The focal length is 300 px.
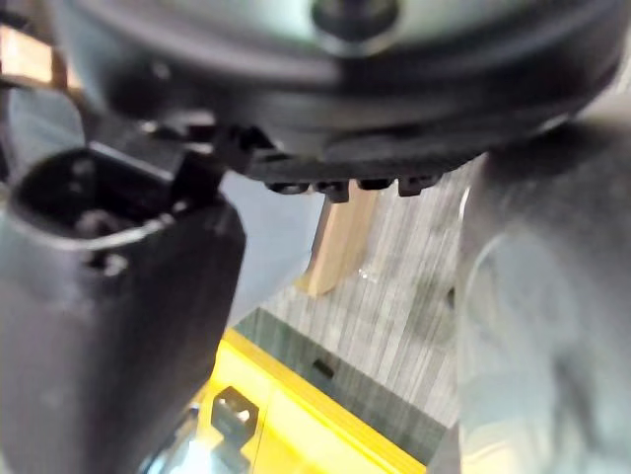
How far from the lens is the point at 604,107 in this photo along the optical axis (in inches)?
1.82

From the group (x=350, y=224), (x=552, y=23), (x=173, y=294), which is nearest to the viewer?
(x=552, y=23)

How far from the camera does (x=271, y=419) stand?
2.815 ft

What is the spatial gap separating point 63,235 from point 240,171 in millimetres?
34

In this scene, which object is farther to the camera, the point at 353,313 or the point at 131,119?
the point at 353,313

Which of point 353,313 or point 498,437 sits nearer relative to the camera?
point 498,437

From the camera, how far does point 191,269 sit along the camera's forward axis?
0.213ft

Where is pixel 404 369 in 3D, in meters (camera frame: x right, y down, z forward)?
(0.239, 0.376, 0.874)

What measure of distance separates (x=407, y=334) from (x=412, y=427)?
12.35 inches

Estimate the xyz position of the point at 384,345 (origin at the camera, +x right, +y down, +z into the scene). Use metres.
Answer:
(0.182, 0.309, 0.888)

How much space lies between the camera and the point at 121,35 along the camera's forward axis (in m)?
0.042

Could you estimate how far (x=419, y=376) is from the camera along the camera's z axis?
0.855m

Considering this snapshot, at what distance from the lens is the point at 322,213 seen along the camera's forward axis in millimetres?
703

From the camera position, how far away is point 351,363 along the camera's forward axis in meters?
0.966

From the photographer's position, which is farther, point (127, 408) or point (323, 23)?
point (127, 408)

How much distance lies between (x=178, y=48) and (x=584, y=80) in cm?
6.3

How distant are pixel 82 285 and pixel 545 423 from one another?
7.6 cm

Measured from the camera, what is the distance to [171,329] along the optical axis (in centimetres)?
6.6

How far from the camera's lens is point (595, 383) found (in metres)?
0.040

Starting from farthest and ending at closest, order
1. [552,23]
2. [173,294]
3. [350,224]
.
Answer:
[350,224] → [173,294] → [552,23]

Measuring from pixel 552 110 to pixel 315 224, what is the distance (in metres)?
0.655

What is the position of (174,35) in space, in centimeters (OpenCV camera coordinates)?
(-2.1, -2.9, 4.2)

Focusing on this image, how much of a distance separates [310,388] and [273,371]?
110 mm
